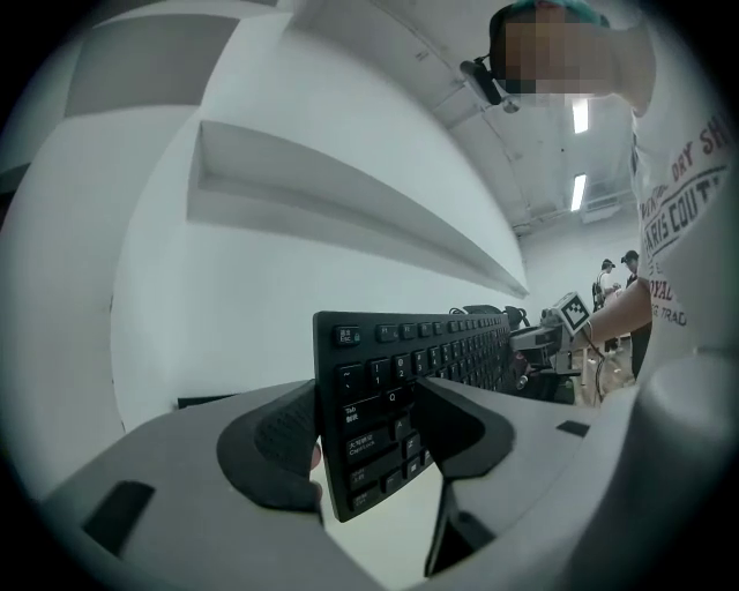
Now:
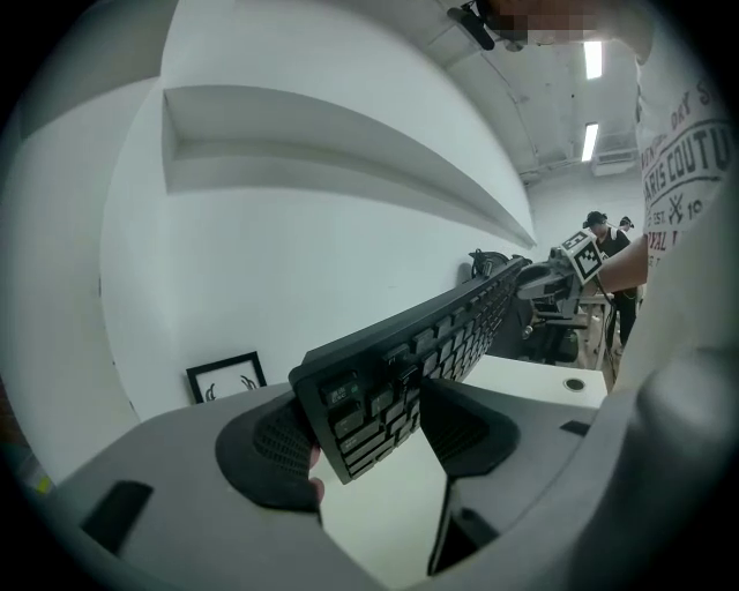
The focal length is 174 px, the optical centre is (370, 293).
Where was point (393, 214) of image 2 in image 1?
[391, 268]
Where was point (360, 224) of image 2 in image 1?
[360, 277]
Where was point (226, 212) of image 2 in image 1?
[236, 253]
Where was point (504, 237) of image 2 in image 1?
[496, 288]
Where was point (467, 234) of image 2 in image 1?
[460, 288]
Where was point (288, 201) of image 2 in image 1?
[295, 250]
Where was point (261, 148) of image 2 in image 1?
[276, 196]
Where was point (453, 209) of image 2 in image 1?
[447, 264]
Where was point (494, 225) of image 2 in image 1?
[487, 278]
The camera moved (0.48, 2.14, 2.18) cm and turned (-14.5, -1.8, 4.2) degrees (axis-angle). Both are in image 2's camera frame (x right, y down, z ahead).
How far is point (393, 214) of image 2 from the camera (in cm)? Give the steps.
Match in image 1: (391, 268)
Lens distortion: small
Without the rotation = (391, 268) rotated by (14.5, 1.8, -4.2) degrees = (395, 218)
Disparity in y = 218 - 214 = 4 px, too small to triangulate
Depth ≈ 57.3 cm
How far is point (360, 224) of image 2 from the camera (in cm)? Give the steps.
Match in image 1: (360, 277)
Lens distortion: small
Without the rotation = (360, 277) rotated by (14.5, 1.8, -4.2) degrees = (362, 231)
Disparity in y = 231 - 224 = 7 px, too small to triangulate
Depth ≈ 49.5 cm
